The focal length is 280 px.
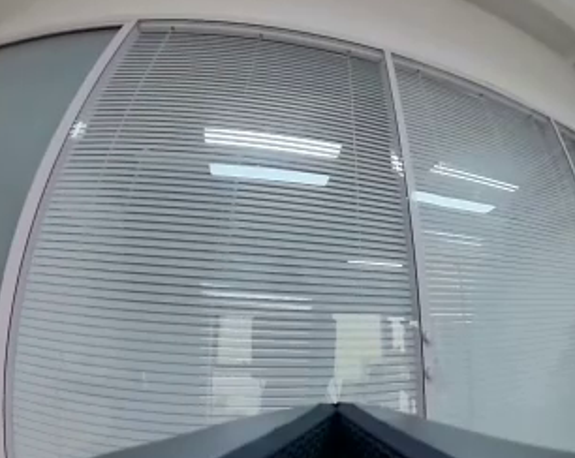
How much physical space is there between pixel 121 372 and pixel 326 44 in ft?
4.340

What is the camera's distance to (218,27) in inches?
42.04

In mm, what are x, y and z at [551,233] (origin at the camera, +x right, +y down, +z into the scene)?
(1047, -18, 849)

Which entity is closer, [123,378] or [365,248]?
[123,378]

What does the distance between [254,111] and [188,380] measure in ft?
2.587

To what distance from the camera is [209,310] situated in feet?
2.106

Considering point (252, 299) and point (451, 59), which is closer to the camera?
point (252, 299)

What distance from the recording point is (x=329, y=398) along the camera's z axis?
0.571m

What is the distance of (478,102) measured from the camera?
1097mm

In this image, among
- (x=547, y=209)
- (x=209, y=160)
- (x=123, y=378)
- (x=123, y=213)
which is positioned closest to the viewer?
(x=123, y=378)

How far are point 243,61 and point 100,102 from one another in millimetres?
511

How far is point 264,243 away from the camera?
2.371 feet

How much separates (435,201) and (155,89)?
995mm

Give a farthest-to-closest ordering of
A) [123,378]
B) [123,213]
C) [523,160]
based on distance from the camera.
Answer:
[523,160], [123,213], [123,378]

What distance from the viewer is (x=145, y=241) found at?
0.697 m

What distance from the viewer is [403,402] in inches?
22.53

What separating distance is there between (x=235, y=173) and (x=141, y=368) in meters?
0.548

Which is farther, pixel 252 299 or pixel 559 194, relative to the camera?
pixel 559 194

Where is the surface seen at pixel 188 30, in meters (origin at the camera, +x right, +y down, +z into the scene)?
(-0.420, -0.815, 1.064)

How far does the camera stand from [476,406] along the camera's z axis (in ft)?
1.865

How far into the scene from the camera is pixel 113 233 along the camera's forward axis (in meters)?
0.697

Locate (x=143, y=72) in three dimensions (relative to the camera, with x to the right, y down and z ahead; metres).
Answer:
(-0.521, -0.566, 0.944)

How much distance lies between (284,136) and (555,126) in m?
1.545
